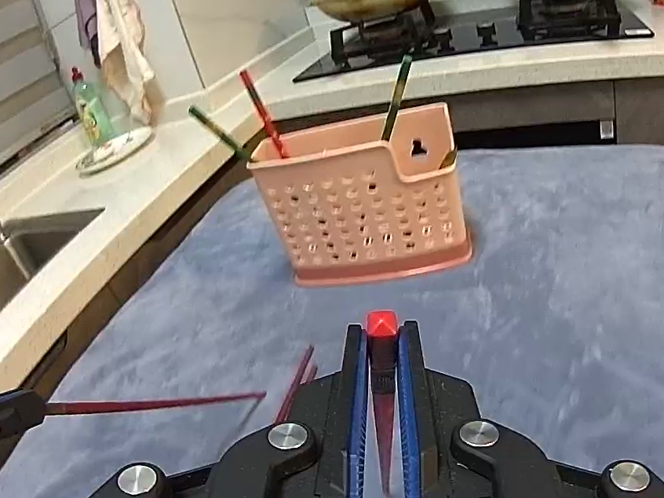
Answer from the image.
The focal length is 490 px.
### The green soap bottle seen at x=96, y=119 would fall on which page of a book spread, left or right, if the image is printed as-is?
left

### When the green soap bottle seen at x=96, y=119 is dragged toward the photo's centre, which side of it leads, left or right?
right

